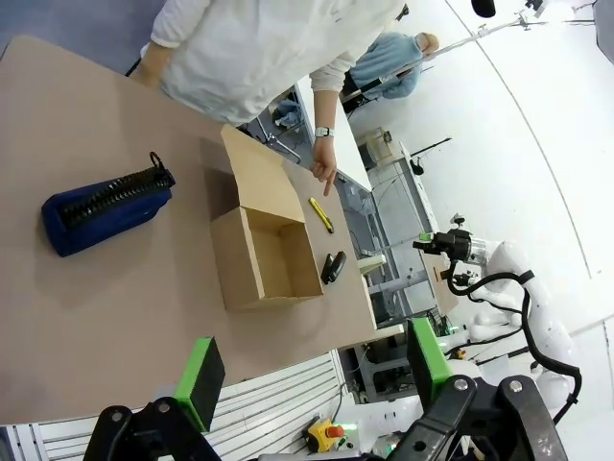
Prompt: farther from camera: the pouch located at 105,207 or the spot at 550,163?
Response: The more distant is the spot at 550,163.

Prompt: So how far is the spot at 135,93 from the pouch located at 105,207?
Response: Approximately 0.346 metres.

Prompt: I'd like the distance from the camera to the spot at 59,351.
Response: Estimated at 0.342 metres.

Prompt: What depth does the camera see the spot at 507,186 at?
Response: Its depth is about 3.754 metres.

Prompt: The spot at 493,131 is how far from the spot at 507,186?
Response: 0.749 metres

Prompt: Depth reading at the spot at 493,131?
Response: Approximately 3.873 metres.

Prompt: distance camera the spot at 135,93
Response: Around 0.600 metres.

